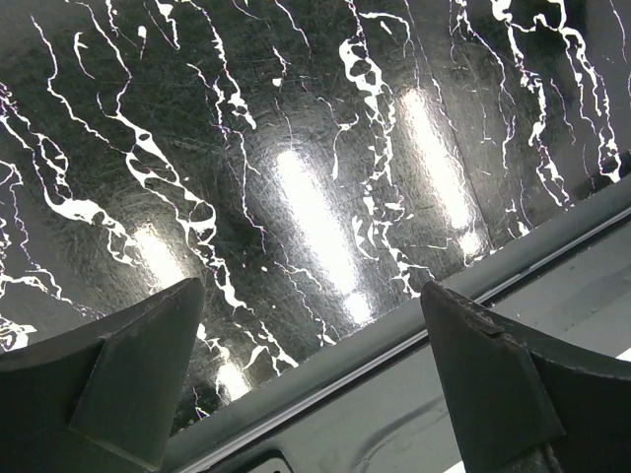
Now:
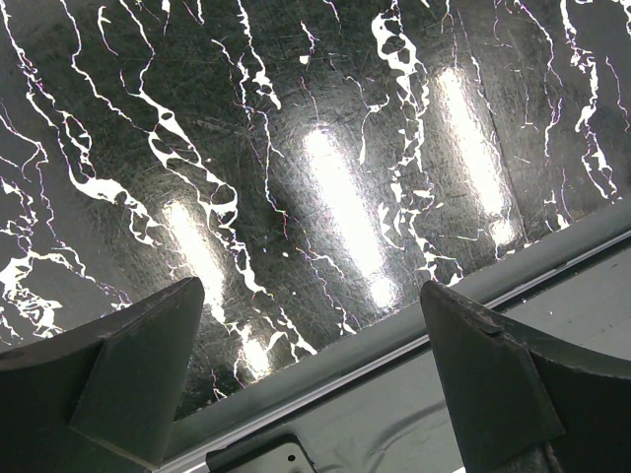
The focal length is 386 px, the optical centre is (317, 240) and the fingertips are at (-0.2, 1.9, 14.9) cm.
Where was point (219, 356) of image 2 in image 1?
[200, 373]
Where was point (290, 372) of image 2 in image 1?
[272, 386]
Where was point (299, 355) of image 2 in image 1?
[280, 368]
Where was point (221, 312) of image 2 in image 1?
[201, 329]
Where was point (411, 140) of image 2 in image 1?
[381, 156]
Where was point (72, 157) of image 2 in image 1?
[48, 178]
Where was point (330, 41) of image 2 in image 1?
[301, 65]
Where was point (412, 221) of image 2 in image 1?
[385, 232]
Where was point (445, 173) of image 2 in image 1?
[413, 186]
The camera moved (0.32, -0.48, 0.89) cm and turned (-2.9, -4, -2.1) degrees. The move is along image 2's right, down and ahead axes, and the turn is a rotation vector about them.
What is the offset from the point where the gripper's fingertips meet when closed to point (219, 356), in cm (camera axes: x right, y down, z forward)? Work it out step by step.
Same point in image 1: (200, 373)
Lens distortion: small
Without the rotation = (200, 373) rotated by (2.9, 4, 2.1) degrees = (226, 346)
Disparity in y = 346 − 356 = -10 px
Pixels from centre = 346 − 240 = 106 px
Depth = (focal length × move down − pixels from centre × move ahead) / disparity = (386 × (-0.48) − 106 × 0.89) / (-10) = (-185.28 − 94.34) / (-10) = -279.62 / (-10) = 28.0 cm
Right of the camera = (x − centre x) × depth / focal length = (219 − 317) × 28.0 / 386 = -7.1 cm
Down from the camera = (y − centre y) × depth / focal length = (356 − 240) × 28.0 / 386 = 8.4 cm
Offset = (right, down, depth) − fingertips = (-7.1, 8.4, 28.0) − (-0.2, 1.9, 14.9) = (-6.9, 6.5, 13.1) cm
Would closing now pinch that exact spot? no
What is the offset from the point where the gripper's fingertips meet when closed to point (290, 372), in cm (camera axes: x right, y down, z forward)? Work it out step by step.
Same point in image 1: (272, 386)
Lens distortion: small
Without the rotation = (272, 386) rotated by (2.9, 4, 2.1) degrees = (295, 362)
Disparity in y = 362 − 372 = -10 px
Pixels from centre = 362 − 240 = 122 px
Depth = (focal length × move down − pixels from centre × move ahead) / disparity = (386 × (-0.48) − 122 × 0.89) / (-10) = (-185.28 − 108.58) / (-10) = -293.86 / (-10) = 29.4 cm
Right of the camera ≈ -2.0 cm
Down from the camera ≈ 10.2 cm
Offset = (right, down, depth) − fingertips = (-2.0, 10.2, 29.4) − (-0.2, 1.9, 14.9) = (-1.8, 8.3, 14.5) cm
Would closing now pinch that exact spot? no
